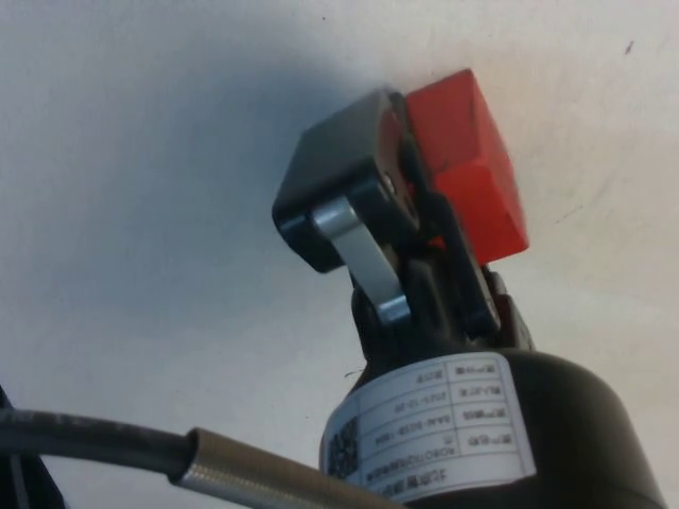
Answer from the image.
The cube @ (466, 160) sits 20 cm from the camera.
In this image, the depth of pixel (185, 112) is roughly 25 cm.
From the camera's viewpoint, the closer of pixel (482, 157) and pixel (49, 327) is pixel (482, 157).
The depth of pixel (441, 100) is 23 cm.
The distance from the camera to pixel (273, 139) is 26 cm.
